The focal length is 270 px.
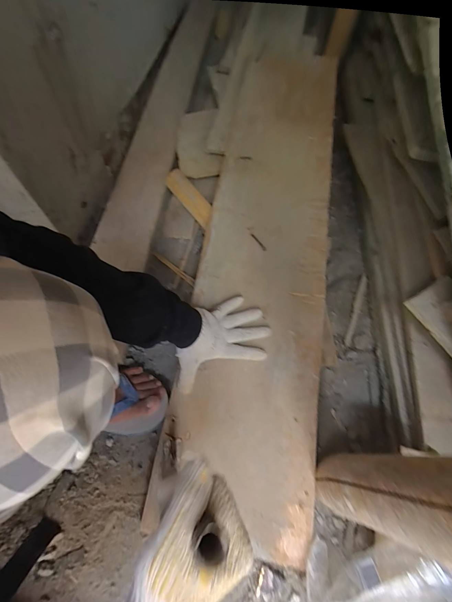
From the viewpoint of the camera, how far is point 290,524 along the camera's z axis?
39.0 centimetres

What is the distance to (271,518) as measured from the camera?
1.290ft

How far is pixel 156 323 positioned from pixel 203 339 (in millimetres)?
108

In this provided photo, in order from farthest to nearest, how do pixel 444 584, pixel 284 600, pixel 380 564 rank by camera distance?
pixel 284 600
pixel 380 564
pixel 444 584

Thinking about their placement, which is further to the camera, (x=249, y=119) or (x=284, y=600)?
(x=249, y=119)

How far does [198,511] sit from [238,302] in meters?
0.34

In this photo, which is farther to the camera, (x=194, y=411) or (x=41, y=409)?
(x=194, y=411)

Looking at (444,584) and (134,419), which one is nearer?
(444,584)

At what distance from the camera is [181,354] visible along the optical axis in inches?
16.88

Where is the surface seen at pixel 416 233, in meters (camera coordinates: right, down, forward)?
(0.382, -0.135, 0.534)

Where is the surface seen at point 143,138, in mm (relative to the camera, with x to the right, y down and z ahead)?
(-188, -372, 608)

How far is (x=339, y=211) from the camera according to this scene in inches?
27.55

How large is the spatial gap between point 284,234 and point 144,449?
47.1 cm

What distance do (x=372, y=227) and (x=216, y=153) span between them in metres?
0.40

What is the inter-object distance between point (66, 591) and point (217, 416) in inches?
11.99

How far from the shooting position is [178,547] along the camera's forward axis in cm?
17.0

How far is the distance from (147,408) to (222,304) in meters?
0.21

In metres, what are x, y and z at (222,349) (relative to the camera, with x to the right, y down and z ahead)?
(-0.006, 0.084, 0.454)

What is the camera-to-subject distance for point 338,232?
67.1 cm

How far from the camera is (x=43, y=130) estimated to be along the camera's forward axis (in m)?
0.45

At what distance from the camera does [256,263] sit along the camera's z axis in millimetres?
517

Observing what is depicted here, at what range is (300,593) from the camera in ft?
1.21

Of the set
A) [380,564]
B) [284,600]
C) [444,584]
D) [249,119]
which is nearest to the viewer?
[444,584]
